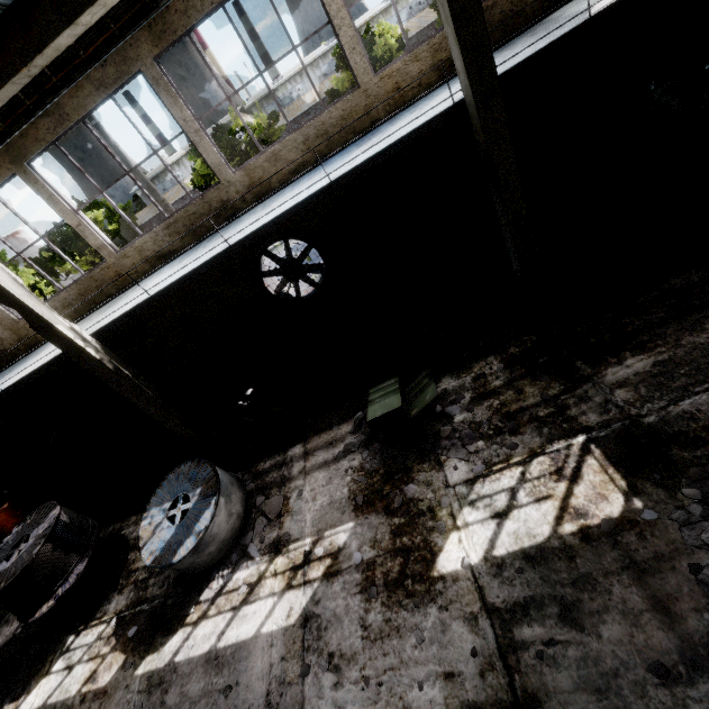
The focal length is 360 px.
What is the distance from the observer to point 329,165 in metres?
8.53

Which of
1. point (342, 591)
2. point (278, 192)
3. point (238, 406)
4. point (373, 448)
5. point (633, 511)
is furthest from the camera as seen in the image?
point (238, 406)

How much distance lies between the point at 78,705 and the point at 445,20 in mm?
13374

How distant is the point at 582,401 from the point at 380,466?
362 cm

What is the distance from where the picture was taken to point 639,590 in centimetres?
401

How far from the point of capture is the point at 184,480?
7666 mm

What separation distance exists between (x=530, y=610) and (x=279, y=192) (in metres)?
9.84

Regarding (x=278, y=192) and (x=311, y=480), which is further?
(x=278, y=192)

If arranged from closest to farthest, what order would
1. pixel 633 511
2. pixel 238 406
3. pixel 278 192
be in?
pixel 633 511, pixel 278 192, pixel 238 406

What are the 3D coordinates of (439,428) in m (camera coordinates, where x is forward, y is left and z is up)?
(6.78, -1.60, -1.40)

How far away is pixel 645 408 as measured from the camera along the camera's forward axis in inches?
208

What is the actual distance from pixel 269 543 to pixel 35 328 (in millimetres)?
6880

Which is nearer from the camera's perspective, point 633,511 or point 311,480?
point 633,511

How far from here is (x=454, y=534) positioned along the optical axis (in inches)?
211

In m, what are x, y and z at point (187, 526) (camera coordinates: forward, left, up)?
(6.90, 3.23, -3.31)

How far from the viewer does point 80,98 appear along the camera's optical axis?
7.99 m

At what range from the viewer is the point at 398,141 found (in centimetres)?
693

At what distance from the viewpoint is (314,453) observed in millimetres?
7982

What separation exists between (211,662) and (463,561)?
4.44 m

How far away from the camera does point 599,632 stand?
394 cm

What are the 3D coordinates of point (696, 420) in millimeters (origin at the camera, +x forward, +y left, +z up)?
(4868, -4592, -893)

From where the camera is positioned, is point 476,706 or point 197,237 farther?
point 197,237

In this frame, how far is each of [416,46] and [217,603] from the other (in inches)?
481
